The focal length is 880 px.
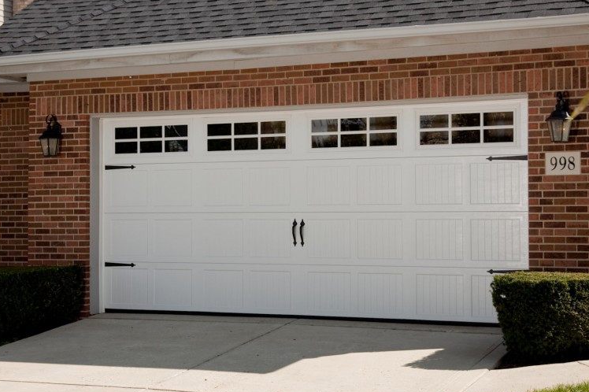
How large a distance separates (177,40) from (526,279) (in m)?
4.86

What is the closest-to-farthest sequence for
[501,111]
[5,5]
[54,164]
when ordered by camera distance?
[501,111] → [54,164] → [5,5]

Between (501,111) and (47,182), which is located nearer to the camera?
(501,111)

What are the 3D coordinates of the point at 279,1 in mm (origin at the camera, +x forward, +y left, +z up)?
(10432, 173, 2308)

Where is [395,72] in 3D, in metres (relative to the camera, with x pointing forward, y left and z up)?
(9.46, -1.10, 1.34)

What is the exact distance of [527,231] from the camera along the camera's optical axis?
9024mm

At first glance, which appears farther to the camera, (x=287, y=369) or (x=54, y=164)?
(x=54, y=164)

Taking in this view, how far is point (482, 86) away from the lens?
9.09 meters

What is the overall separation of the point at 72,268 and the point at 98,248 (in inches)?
21.3

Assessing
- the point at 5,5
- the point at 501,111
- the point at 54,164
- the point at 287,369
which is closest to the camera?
the point at 287,369

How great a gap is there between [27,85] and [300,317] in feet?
16.0

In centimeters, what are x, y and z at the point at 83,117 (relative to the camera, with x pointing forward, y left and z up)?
(1077, 255, 95)

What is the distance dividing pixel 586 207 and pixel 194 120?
461 centimetres

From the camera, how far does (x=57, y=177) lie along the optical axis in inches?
427

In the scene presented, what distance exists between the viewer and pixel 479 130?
30.5 ft

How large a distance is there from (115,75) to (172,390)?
4813 mm

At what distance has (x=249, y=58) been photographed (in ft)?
32.4

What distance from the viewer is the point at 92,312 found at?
10.8m

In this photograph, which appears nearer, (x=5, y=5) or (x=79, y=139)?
(x=79, y=139)

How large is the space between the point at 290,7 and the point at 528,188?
11.4 ft

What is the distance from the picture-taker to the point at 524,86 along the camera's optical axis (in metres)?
8.90

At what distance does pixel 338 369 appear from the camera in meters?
7.53

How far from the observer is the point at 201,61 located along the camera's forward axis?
10020mm
